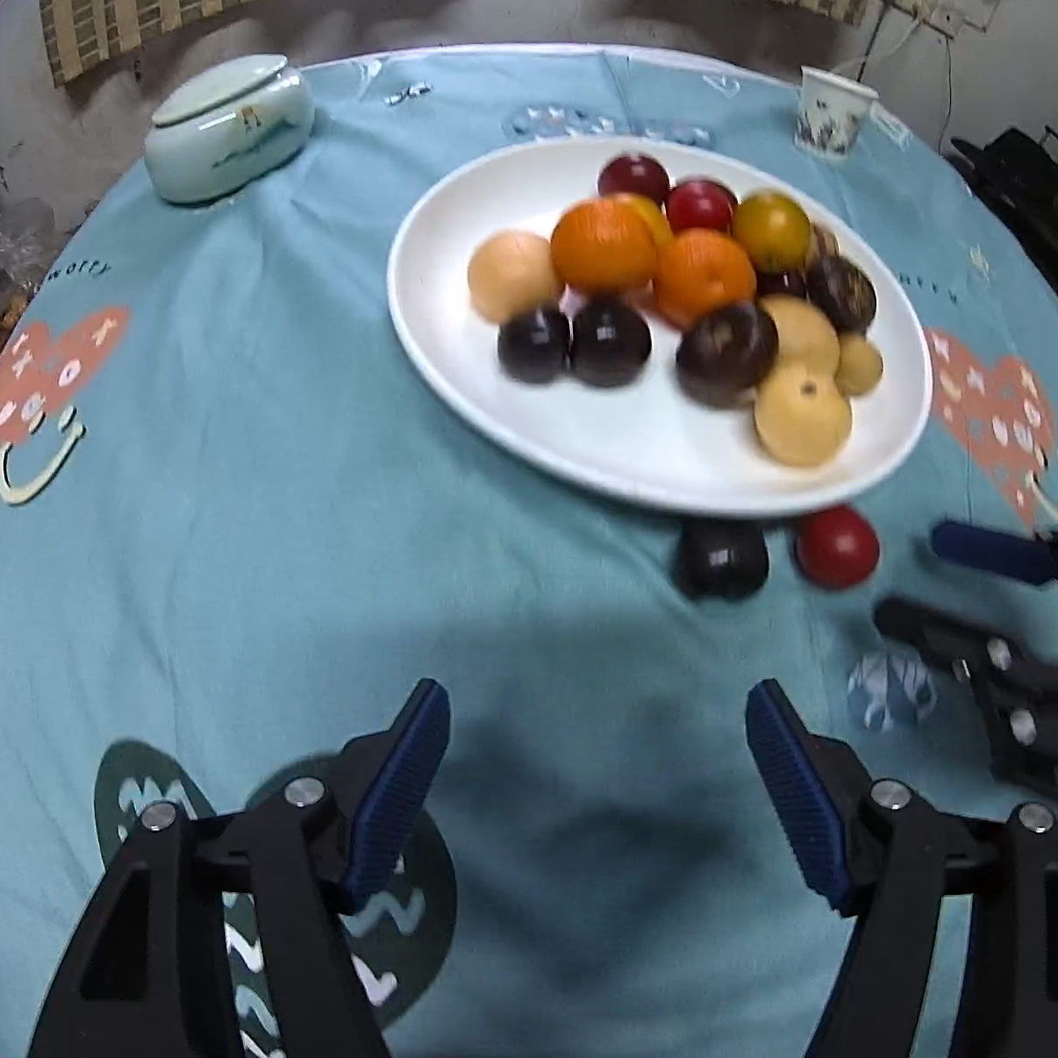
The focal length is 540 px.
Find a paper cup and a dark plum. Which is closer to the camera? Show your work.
Paper cup: pixel (833, 113), depth ≈ 31.4 cm
Dark plum: pixel (722, 561), depth ≈ 17.2 cm
Compare the depths: 17.2 < 31.4
Closer: dark plum
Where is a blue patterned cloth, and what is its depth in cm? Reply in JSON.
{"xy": [246, 517], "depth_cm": 17.0}
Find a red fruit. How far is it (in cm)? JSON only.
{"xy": [838, 547], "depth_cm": 17.9}
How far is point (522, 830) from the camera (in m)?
0.147
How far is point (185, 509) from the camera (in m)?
0.166
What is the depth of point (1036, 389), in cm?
27.5
